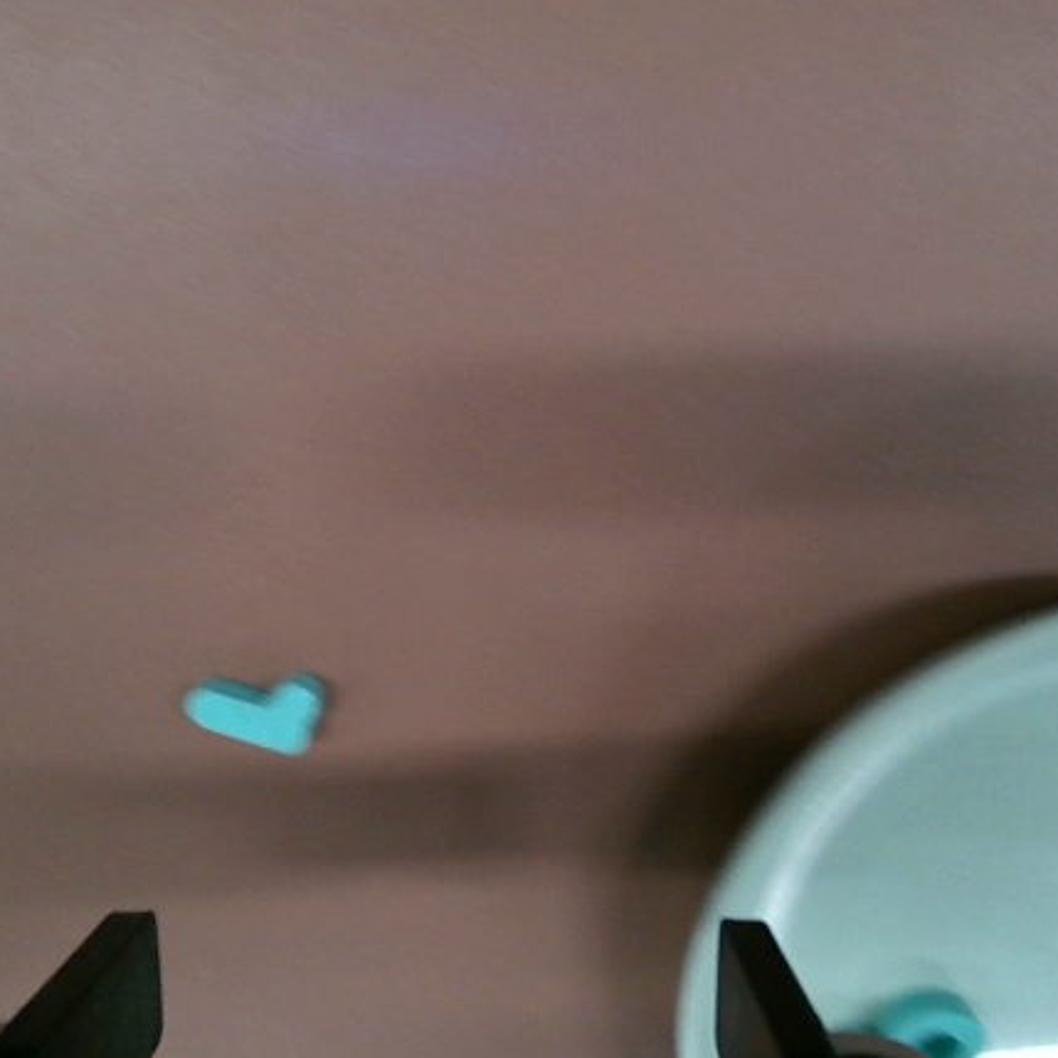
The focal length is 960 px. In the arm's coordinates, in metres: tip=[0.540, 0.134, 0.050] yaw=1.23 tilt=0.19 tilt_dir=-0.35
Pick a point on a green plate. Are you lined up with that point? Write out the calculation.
Green plate: at (995, 810)
Where the gripper would land: (458, 785)
Error right in the picture: about 0.121 m
Error up in the picture: about -0.006 m
Picture right, in the arm's axes = (cos(yaw), sin(yaw)) = (cos(1.23), sin(1.23)) = (0.334, 0.942)
Picture up, in the arm's axes = (-sin(yaw), cos(yaw)) = (-0.942, 0.334)
Move = error right * picture right + error up * picture up = 0.121 * (0.334, 0.942) + (-0.006) * (-0.942, 0.334) = (0.046, 0.112) m
Goal = tip + move = (0.540, 0.134) + (0.046, 0.112) = (0.586, 0.246) m
Length of the move = sqrt(0.046^2 + 0.112^2) = 0.121 m
Lined up (within 0.02 m)? 0.121 >= 0.02, so no
